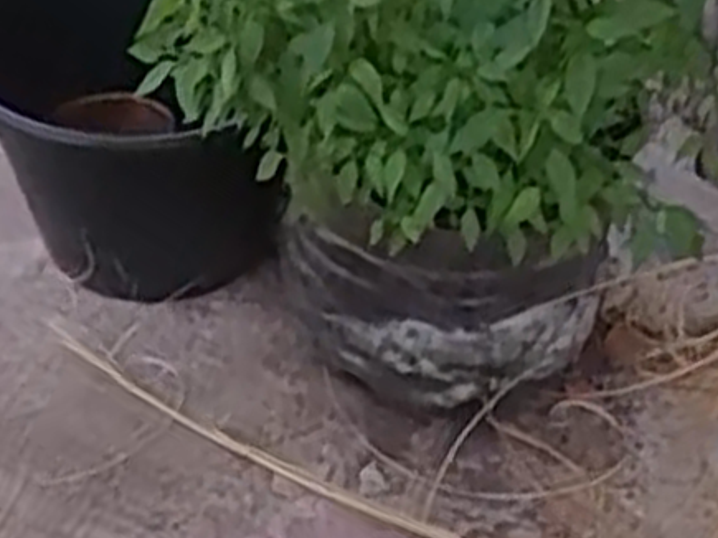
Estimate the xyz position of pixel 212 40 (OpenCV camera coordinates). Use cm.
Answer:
(-8.5, -13.3, 76.4)

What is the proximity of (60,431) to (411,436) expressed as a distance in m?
0.255

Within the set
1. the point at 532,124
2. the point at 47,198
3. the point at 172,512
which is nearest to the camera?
the point at 532,124

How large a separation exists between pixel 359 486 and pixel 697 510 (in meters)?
0.238

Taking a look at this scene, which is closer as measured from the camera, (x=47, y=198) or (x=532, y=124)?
(x=532, y=124)

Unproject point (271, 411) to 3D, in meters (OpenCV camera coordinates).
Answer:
(-0.065, 0.106, 0.968)

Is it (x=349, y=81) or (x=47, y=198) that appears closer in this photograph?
(x=349, y=81)

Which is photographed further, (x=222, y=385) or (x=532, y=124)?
(x=222, y=385)

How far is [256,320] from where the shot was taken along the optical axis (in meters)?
1.031

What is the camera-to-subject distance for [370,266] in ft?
2.834

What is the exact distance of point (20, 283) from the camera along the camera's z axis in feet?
3.455

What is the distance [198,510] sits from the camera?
90.6 cm

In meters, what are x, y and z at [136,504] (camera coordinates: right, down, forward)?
(-0.154, 0.163, 0.907)

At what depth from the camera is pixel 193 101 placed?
0.770 meters

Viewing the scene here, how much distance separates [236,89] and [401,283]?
0.190 m

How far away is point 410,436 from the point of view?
953mm

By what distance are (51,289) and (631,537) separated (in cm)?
48.9

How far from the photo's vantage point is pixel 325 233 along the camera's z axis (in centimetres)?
87.1

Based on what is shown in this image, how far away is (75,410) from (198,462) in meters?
0.109

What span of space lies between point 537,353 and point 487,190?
0.224m

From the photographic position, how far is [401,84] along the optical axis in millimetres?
739

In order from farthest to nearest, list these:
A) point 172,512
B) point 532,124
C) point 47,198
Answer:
point 47,198, point 172,512, point 532,124

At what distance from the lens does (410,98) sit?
29.03 inches
